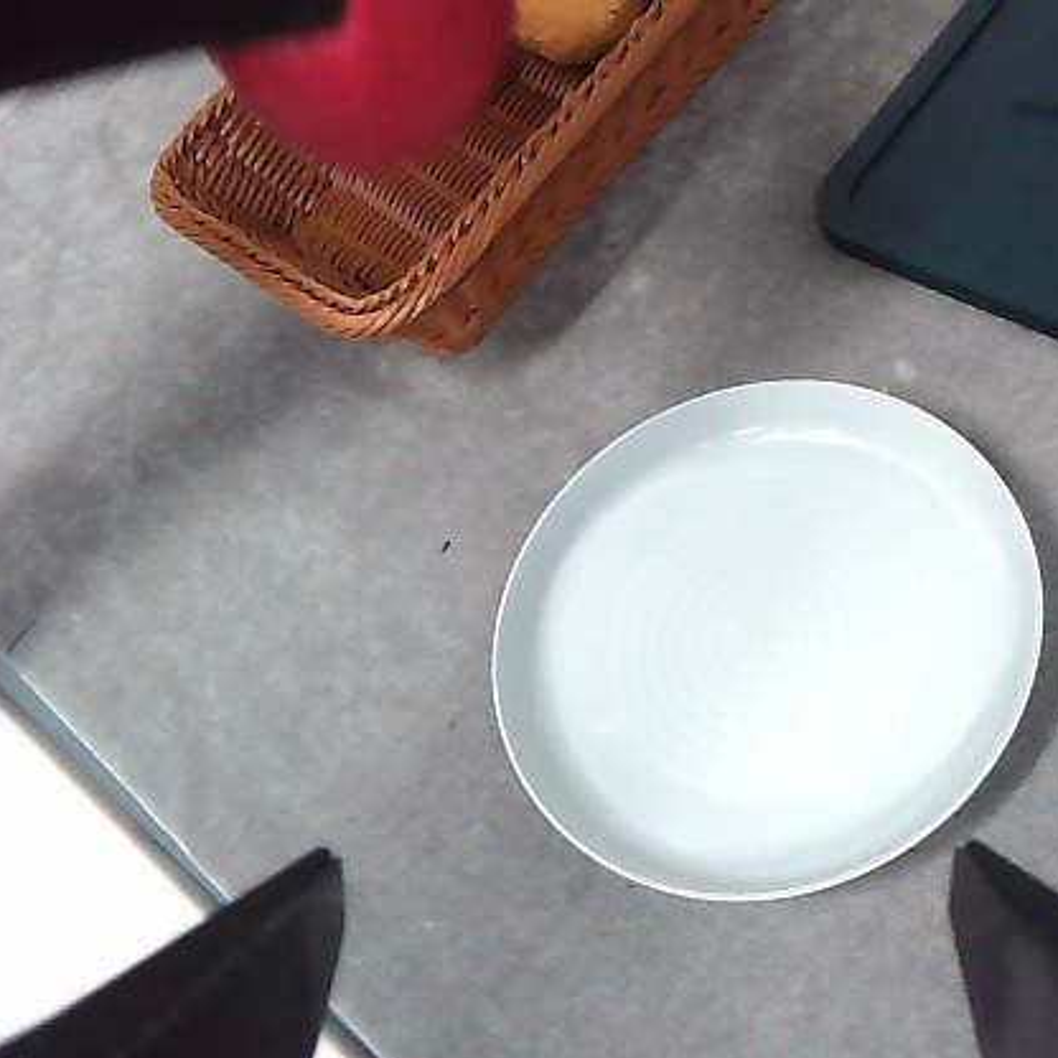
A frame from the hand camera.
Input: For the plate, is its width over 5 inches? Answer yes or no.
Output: Yes.
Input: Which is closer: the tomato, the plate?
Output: The tomato.
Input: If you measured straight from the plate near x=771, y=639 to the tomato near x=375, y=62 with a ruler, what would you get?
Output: About 8.4 inches.
